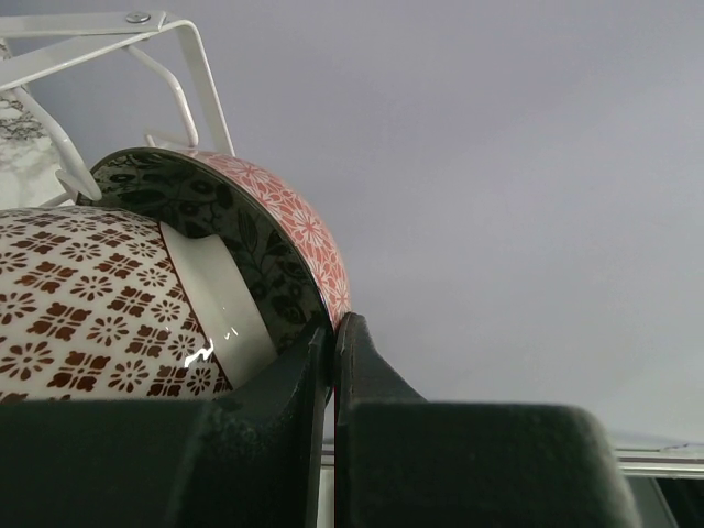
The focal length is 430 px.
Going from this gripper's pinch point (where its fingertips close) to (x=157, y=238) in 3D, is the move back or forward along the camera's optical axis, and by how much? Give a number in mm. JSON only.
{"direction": "back", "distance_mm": 23}

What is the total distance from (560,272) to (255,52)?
0.380 m

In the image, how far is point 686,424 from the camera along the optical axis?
64.2cm

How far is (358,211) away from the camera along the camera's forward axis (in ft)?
1.465

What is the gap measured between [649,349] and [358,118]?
46.8 centimetres

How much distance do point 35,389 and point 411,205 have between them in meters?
0.379

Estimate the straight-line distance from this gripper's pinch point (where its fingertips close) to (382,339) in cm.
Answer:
42.9

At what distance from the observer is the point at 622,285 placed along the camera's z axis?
48.0 cm

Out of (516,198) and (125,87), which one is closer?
(125,87)

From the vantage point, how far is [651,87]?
34.6 centimetres

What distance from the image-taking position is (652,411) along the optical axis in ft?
2.062

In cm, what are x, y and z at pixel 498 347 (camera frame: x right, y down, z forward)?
(18.7, 10.1, 56.5)

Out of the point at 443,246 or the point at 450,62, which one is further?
the point at 443,246

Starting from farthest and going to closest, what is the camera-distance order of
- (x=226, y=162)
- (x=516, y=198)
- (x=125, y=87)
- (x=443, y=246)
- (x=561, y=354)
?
(x=561, y=354), (x=443, y=246), (x=516, y=198), (x=125, y=87), (x=226, y=162)

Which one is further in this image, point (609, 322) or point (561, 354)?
point (561, 354)

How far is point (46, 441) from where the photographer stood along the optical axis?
3.2 cm

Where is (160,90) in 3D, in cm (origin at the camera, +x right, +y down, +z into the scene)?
(-17.6, -16.0, 38.3)

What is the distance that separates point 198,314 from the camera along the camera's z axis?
0.390 ft

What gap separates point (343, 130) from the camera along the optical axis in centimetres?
39.4

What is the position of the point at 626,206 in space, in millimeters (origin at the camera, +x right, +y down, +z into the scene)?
(264, -62, 417)

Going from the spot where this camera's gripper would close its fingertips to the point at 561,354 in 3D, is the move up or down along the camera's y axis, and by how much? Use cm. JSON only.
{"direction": "down", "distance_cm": 9.3}

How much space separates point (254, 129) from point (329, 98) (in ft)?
0.252

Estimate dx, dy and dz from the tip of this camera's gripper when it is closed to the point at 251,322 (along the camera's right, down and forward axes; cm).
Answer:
(-2.5, -0.2, -1.8)

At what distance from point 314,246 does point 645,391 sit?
648mm

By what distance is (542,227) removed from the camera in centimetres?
44.1

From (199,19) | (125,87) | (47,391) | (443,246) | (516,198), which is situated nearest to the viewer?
(47,391)

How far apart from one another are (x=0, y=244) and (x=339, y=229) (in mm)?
364
